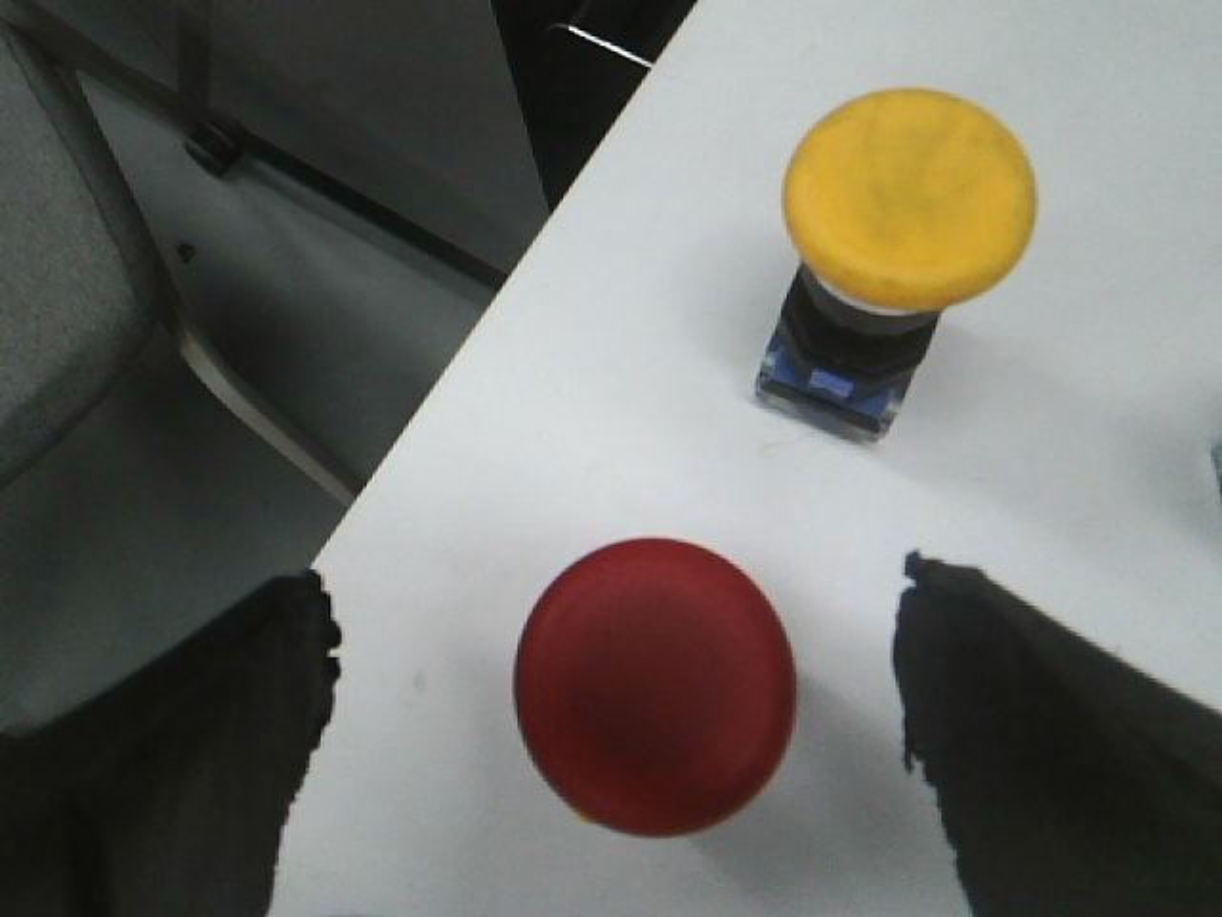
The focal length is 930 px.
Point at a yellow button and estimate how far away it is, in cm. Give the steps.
Position in the image: (909, 186)
Edge pixels: (785, 199), (1035, 199)
Size in pixels = 1035 - 785 = 250 px
True size ~ 3.7 cm
Distance = focal length * true size / size in pixels = 930 * 3.7 / 250 = 13.8 cm
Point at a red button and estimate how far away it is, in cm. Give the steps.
Position in the image: (655, 682)
Edge pixels: (655, 539), (655, 833)
Size in pixels = 833 - 539 = 294 px
True size ~ 3.8 cm
Distance = focal length * true size / size in pixels = 930 * 3.8 / 294 = 12.0 cm
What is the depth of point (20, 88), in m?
0.599
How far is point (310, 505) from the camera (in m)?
0.967
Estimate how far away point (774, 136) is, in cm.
23.2
